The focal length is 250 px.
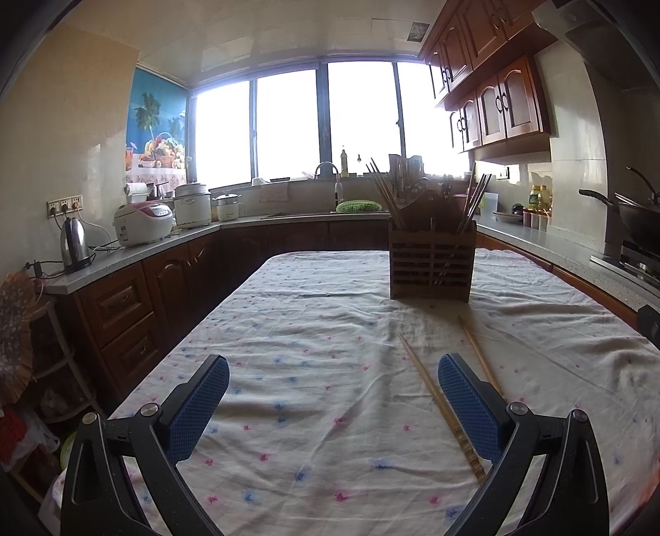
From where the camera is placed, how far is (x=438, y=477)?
0.127 meters

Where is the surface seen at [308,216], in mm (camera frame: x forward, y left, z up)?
(1458, 151, 385)

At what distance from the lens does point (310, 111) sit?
185.9 centimetres

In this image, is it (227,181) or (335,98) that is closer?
(335,98)

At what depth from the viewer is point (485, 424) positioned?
0.202 feet

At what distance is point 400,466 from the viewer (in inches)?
5.60

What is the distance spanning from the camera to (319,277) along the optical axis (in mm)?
551

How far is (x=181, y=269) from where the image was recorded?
1124 mm

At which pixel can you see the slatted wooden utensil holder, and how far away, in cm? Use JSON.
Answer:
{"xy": [431, 264], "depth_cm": 39.2}

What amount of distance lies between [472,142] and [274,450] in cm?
188.1

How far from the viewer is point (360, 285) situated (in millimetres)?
495

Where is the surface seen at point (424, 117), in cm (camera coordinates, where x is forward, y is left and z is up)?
(178.2, -78.5, 143.9)

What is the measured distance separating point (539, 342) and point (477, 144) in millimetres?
1551

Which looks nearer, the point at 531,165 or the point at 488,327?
the point at 488,327

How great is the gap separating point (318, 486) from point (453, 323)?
0.279 metres

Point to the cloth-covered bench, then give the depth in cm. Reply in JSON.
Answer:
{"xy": [314, 330], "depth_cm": 33.7}

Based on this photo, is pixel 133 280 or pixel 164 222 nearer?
pixel 133 280

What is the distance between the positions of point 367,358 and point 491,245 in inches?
35.12

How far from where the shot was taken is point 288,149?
1992 millimetres
